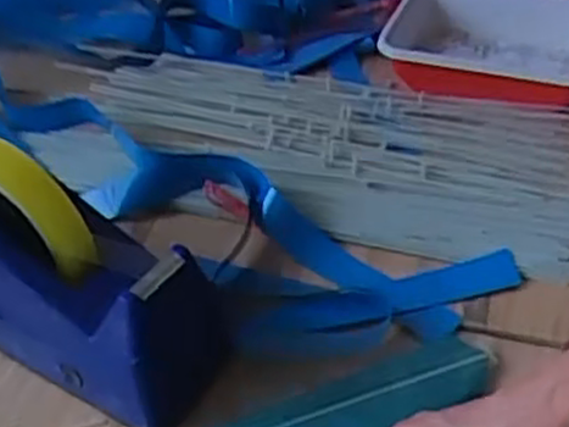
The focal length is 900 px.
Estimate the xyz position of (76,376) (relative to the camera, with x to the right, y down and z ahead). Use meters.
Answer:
(-0.113, 0.088, 0.490)

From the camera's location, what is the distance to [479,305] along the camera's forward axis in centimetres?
52.8

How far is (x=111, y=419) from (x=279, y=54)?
1.218ft

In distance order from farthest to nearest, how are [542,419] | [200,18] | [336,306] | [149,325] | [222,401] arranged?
[200,18]
[336,306]
[222,401]
[149,325]
[542,419]

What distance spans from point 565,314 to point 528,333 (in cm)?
2.8

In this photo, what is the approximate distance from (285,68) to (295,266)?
9.17 inches

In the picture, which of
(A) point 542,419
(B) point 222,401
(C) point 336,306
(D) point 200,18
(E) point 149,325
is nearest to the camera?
(A) point 542,419

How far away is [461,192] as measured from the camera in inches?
23.94

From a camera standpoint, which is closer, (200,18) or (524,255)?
(524,255)

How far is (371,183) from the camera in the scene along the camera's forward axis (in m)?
0.623

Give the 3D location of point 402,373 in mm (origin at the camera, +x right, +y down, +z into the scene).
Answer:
(67, 90, 500)

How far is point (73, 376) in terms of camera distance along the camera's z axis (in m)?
0.492

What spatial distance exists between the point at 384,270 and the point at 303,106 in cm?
18.3

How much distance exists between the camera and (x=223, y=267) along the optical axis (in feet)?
1.892

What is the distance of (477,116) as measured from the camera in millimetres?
663

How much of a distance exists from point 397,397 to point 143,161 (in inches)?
10.15

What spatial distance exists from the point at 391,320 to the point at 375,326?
0.035 ft

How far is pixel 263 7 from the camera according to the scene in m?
0.790

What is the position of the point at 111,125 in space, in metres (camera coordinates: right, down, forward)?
(-0.129, -0.066, 0.681)

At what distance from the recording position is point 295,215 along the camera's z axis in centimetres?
58.0

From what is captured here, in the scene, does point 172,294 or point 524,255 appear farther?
point 524,255

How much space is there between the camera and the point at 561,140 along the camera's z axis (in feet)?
2.099

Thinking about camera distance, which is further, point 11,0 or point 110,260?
point 11,0
